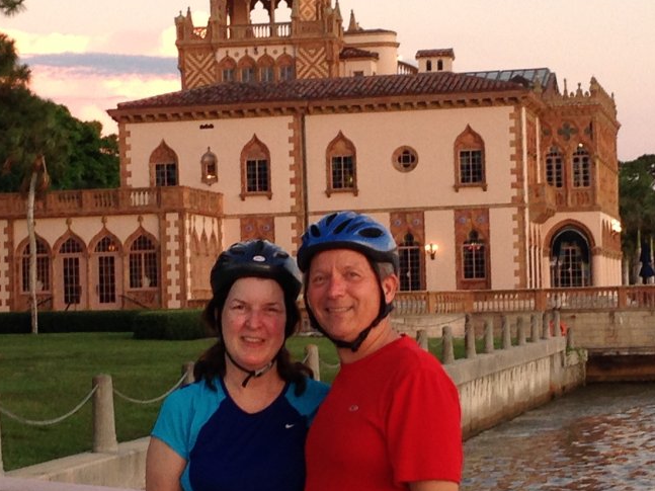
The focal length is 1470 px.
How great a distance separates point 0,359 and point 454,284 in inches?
960

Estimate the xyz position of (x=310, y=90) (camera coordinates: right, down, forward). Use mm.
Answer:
(-619, -5579, 53061)

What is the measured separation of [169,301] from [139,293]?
1.16 meters

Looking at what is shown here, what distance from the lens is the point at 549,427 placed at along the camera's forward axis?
3261 centimetres

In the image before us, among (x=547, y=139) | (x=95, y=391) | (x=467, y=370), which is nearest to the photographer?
(x=95, y=391)

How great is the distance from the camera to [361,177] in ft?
171

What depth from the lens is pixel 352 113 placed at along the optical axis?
52.2m

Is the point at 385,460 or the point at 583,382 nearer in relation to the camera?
the point at 385,460

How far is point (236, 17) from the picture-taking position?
232ft

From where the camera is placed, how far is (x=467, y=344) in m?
31.8

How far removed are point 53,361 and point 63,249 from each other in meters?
20.9

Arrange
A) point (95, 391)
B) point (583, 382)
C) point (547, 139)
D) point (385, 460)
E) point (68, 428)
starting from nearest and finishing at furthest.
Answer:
point (385, 460) < point (95, 391) < point (68, 428) < point (583, 382) < point (547, 139)

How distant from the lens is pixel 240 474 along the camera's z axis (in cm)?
358

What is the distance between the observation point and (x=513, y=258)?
5044 centimetres

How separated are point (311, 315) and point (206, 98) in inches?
1988

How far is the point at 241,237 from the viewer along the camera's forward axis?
53089 mm

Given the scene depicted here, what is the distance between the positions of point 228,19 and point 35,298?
27.1m

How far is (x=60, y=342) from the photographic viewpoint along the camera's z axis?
38034mm

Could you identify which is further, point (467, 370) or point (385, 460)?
point (467, 370)

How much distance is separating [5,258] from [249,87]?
11.5m

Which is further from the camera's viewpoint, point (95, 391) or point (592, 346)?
point (592, 346)

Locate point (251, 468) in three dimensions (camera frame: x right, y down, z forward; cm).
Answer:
(-19, 54, 359)

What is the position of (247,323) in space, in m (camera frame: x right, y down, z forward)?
(-0.21, 0.20, 3.79)
